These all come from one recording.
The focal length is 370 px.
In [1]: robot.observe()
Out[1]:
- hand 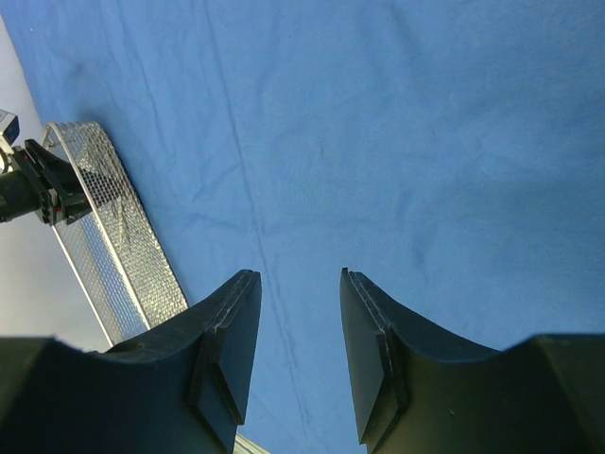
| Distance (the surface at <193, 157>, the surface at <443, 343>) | 370 mm |
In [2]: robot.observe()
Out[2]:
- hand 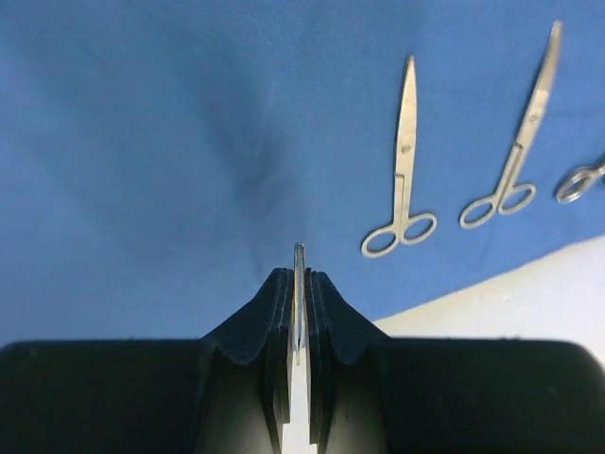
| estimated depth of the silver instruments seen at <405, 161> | 191 mm |
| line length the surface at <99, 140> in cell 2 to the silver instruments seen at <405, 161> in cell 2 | 139 mm |
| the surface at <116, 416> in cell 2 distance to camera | 29 mm |
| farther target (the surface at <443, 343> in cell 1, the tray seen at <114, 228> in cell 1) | the tray seen at <114, 228> in cell 1 |
